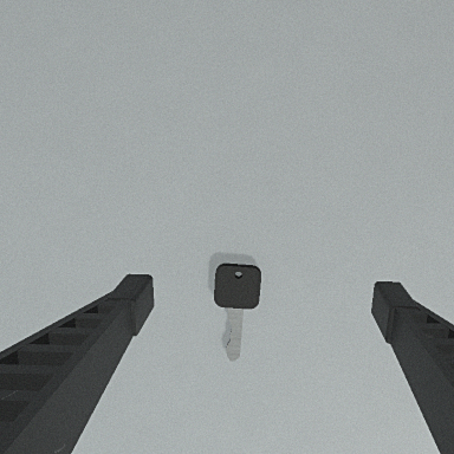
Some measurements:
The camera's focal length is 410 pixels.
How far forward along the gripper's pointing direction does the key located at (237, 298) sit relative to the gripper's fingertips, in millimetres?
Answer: 66 mm
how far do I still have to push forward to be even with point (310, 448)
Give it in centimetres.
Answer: 7.2 cm
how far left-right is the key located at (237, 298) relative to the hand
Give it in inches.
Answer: left by 0.6 in
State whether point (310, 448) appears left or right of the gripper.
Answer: right
